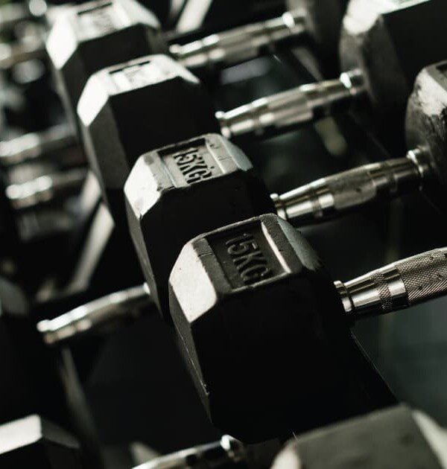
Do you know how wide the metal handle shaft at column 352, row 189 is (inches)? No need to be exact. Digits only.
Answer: 1
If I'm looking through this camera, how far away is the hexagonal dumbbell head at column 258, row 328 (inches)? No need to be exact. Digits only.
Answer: 27
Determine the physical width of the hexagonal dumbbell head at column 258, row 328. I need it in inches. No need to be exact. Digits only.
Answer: 5
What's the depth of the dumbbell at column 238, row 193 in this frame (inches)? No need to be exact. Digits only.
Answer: 31
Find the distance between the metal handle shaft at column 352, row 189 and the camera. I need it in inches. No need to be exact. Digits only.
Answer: 33
